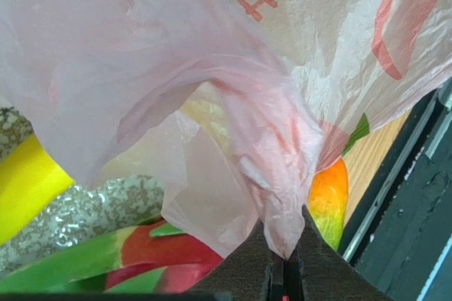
**Question:** Would turning the camera left reduce the error in centring the yellow fruit located at (28, 179)?
**Answer:** Yes.

**Question:** With x increasing rightward, is the step dx from the image centre to the yellow fruit located at (28, 179) positive?
**Answer:** No.

